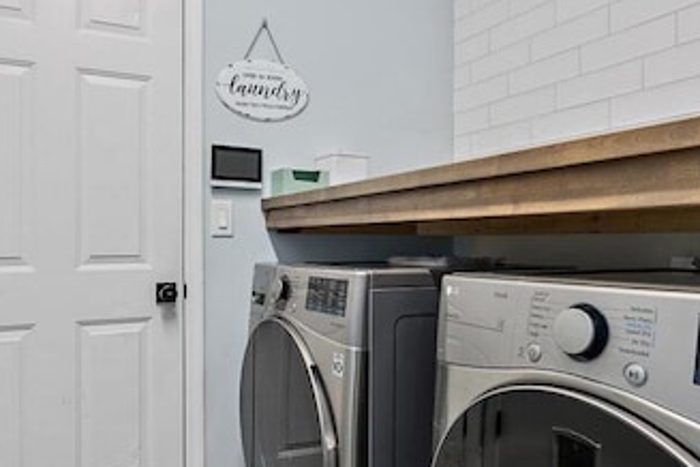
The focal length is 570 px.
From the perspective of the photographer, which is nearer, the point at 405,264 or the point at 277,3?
the point at 405,264

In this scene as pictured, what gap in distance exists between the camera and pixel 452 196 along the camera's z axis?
1128mm

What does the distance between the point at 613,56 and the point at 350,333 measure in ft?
4.20

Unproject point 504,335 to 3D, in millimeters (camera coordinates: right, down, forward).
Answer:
(217, 148, 845)

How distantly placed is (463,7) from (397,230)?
3.44 ft

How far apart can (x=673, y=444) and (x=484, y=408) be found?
28 centimetres

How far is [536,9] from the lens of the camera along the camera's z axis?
6.85 feet

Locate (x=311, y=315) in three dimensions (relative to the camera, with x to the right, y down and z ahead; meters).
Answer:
(-0.09, 0.19, 1.28)

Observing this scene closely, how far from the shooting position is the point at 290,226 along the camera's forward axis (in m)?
1.84

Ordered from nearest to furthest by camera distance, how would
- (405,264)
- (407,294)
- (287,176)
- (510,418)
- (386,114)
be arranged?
(510,418) → (407,294) → (405,264) → (287,176) → (386,114)

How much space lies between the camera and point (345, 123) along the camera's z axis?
213cm

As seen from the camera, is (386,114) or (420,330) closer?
(420,330)

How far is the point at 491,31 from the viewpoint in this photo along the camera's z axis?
89.1 inches

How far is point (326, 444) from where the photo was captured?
1.14 metres

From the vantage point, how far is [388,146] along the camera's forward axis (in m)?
2.24

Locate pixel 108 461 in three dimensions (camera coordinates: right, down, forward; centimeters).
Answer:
(-74, 70, 165)

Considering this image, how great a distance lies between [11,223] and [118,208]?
30cm

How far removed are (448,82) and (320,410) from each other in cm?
163

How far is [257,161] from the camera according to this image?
6.28ft

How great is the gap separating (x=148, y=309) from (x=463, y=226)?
99cm

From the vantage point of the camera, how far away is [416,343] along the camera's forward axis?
1.18 metres

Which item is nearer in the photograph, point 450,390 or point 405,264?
point 450,390

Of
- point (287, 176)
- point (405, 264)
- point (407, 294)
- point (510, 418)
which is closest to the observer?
point (510, 418)
